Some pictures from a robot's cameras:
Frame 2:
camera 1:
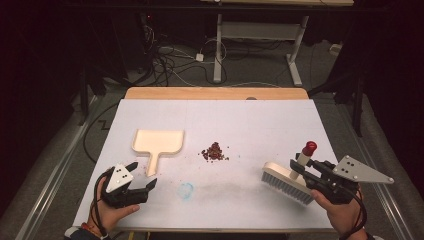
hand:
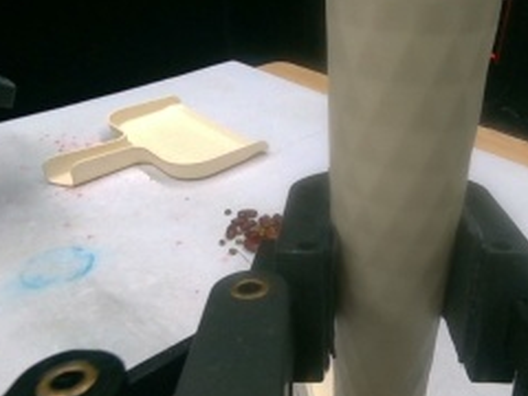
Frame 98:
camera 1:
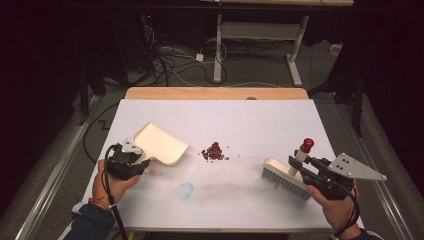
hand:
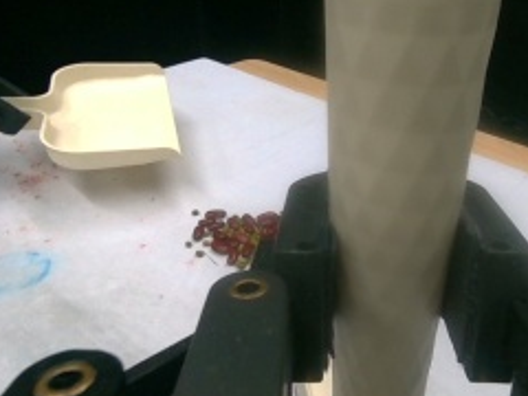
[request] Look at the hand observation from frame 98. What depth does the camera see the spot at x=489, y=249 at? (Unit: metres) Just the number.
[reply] 0.070
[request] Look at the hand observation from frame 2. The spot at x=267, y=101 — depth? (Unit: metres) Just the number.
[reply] 0.622
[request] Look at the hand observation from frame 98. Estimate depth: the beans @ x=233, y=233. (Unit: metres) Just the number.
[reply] 0.377
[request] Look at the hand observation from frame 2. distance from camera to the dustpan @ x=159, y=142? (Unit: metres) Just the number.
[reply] 0.538
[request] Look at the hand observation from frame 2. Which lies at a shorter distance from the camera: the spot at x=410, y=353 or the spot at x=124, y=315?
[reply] spot at x=410, y=353
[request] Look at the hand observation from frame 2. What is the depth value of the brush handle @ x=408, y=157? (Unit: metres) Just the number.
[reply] 0.071
